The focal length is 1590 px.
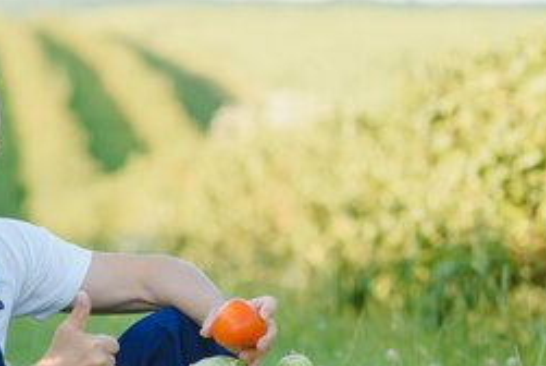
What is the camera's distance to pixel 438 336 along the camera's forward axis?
20.9 feet

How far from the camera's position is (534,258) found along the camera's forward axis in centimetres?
758

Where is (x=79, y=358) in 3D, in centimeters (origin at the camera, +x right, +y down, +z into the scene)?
(-40, 36, 329)

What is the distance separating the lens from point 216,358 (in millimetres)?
3746

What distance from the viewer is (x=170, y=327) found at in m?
4.05

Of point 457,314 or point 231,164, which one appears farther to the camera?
point 231,164

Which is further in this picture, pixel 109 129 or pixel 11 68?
pixel 11 68

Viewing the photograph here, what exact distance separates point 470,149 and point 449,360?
2515 mm

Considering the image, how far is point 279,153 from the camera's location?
38.1 ft

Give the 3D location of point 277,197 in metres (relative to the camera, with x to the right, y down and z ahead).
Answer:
(0.03, 0.10, 11.21)

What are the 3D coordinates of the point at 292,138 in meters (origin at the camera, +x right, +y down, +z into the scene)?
(0.14, -0.33, 11.82)

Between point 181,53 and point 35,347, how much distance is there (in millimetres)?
26305

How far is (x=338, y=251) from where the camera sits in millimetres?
9062

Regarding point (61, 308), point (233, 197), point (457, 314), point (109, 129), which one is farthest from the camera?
point (109, 129)

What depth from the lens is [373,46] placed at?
1289 inches

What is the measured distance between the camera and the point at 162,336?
4.03m

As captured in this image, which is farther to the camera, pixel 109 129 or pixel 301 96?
pixel 109 129

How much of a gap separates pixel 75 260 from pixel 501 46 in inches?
225

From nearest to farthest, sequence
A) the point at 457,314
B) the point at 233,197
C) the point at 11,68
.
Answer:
the point at 457,314
the point at 233,197
the point at 11,68

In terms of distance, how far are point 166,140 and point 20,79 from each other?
5.37 meters

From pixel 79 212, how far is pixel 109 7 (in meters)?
30.2

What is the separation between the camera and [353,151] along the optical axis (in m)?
9.86

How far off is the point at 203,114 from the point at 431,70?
16.3 meters
